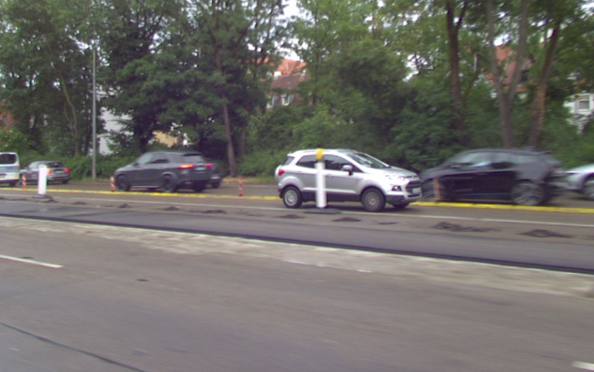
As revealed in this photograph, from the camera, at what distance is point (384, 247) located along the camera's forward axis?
9919 mm

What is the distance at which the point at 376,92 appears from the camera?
2670 centimetres

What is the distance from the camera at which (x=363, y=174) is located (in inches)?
640

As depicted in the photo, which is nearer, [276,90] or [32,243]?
[32,243]

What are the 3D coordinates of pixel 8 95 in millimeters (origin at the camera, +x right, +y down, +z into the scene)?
(-20072, -6115, 40061)

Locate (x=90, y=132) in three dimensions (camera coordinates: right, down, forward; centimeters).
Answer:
(-1403, -350, 3979)

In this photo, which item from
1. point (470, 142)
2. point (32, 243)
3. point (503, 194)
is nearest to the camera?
point (32, 243)

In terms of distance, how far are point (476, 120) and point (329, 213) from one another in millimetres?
11542

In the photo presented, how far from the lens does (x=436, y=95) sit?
86.6ft

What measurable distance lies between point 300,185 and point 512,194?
18.5 feet

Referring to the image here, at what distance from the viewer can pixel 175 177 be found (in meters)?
24.2

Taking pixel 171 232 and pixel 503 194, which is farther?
pixel 503 194

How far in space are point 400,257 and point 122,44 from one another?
104 ft

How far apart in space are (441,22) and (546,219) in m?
15.9

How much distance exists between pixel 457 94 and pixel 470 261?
1816cm

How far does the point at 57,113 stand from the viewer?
141 feet

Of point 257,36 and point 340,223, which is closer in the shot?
point 340,223

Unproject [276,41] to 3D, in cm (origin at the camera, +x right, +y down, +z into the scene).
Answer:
(-113, -782, 3347)

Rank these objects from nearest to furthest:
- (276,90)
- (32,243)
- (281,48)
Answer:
1. (32,243)
2. (281,48)
3. (276,90)

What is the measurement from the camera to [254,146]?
37.4 metres

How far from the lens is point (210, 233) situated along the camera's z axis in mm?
11976

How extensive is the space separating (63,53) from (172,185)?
2201 cm

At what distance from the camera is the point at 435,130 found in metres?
25.1
